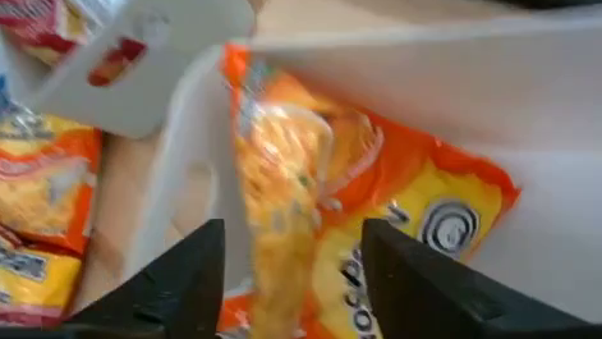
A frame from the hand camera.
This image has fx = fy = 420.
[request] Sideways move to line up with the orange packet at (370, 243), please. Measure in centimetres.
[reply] Right: 1.4 cm.
